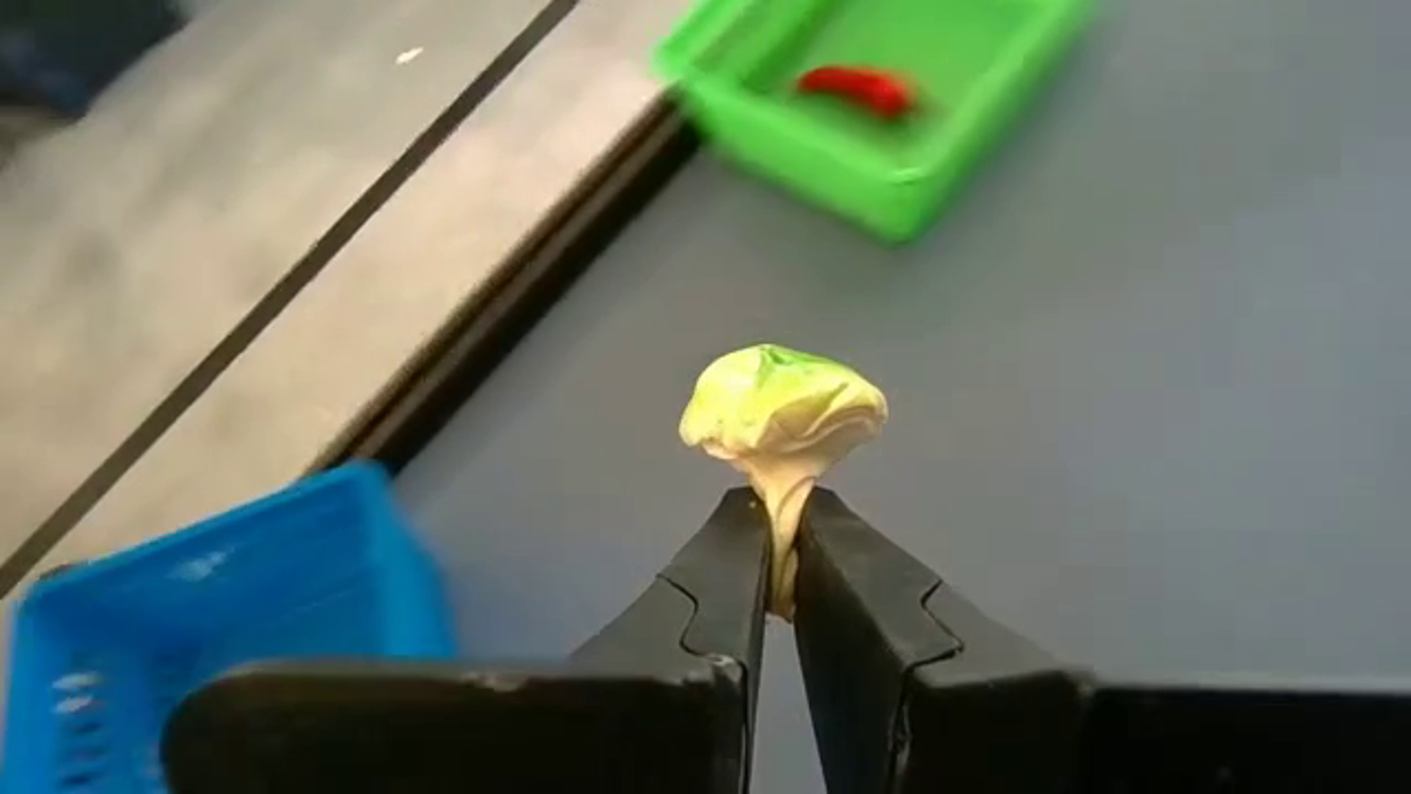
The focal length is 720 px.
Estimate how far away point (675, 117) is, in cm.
29.4
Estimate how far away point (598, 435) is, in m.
0.27
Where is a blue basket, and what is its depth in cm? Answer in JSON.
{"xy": [296, 576], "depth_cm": 23.7}
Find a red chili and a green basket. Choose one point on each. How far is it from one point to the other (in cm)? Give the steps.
Red chili: pixel (869, 87), depth ≈ 27.8 cm
Green basket: pixel (973, 51), depth ≈ 28.7 cm
Gap across the image ≈ 4.8 cm
Depth gap = 28.7 - 27.8 = 0.9 cm
Straight-line distance = sqrt(gap across the image^2 + depth gap^2) = sqrt(4.8^2 + 0.9^2) = 4.9 cm
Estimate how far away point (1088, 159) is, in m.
0.26
